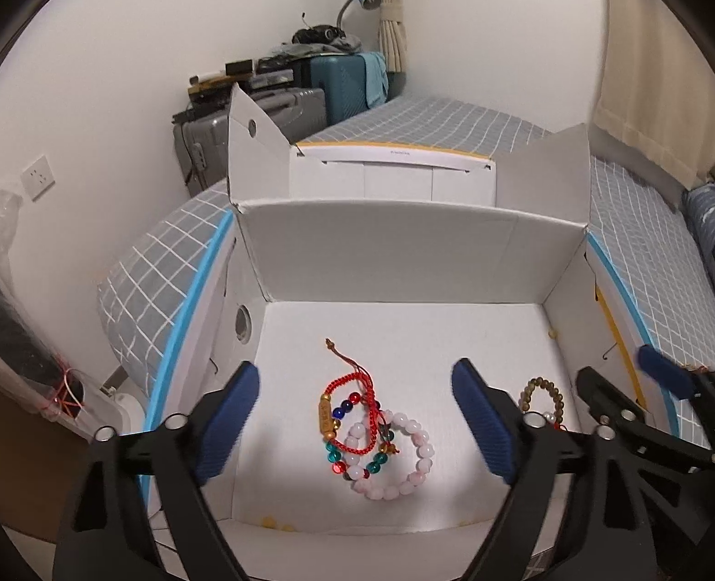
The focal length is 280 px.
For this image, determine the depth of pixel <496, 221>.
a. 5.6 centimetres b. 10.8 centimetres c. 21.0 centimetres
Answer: c
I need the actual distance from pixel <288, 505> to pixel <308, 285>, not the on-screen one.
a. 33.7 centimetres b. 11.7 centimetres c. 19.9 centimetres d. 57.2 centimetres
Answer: c
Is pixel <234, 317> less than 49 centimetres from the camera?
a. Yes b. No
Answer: a
